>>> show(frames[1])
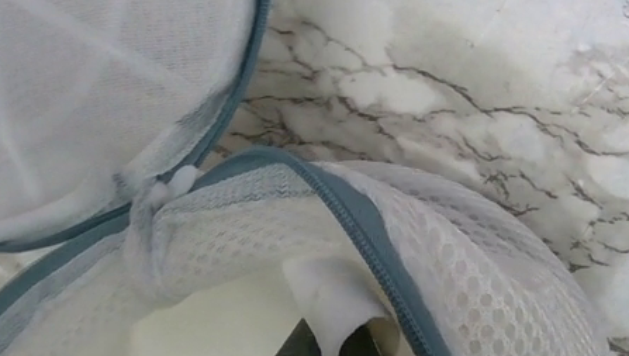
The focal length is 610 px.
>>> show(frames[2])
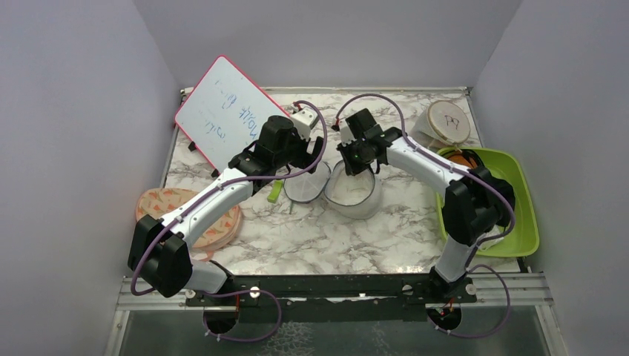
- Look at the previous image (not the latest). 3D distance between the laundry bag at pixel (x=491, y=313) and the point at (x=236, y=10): 10.3 cm.
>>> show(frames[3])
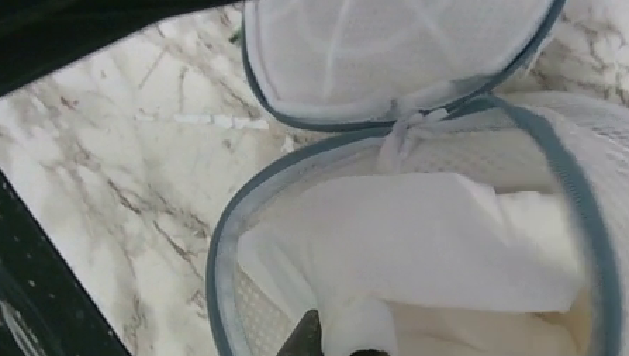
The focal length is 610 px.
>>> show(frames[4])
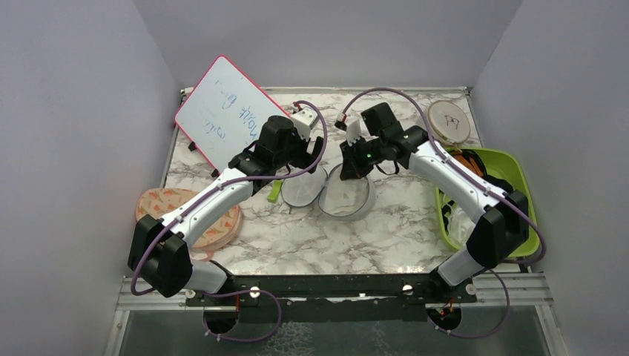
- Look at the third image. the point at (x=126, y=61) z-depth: 37.6 cm.
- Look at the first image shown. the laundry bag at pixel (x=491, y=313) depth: 12.8 cm.
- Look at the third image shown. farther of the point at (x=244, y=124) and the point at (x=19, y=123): The point at (x=19, y=123).
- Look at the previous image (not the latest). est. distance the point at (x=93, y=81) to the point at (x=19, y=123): 6.8 cm.
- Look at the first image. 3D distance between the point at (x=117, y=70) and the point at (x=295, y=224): 7.2 cm.
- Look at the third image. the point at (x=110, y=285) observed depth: 39.5 cm.
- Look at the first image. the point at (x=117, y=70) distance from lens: 17.4 cm.
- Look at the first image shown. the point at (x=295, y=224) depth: 13.9 cm.
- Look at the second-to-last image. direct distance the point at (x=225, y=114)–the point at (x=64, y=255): 15.5 cm.
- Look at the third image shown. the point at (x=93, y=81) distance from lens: 38.7 cm.
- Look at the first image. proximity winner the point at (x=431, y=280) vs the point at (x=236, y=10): The point at (x=431, y=280).
